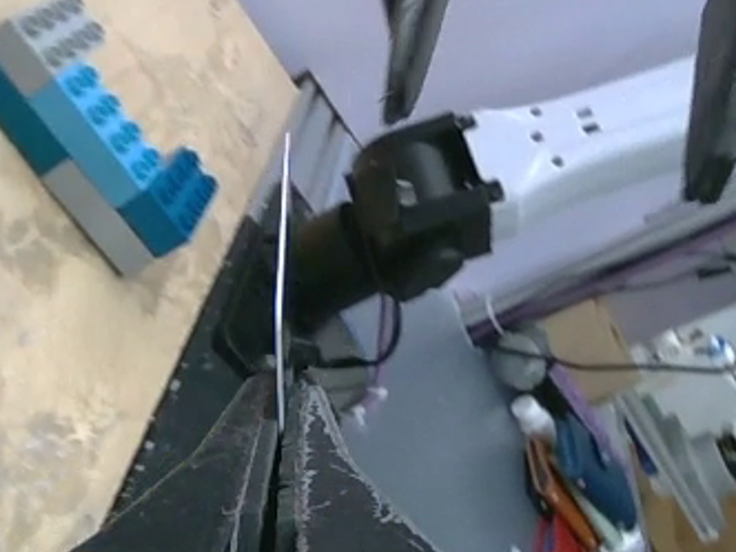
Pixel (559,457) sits 32.5in from the camera.
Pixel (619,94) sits 19.4in from the camera.
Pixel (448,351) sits 31.4in from the camera.
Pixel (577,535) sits 32.0in from the camera.
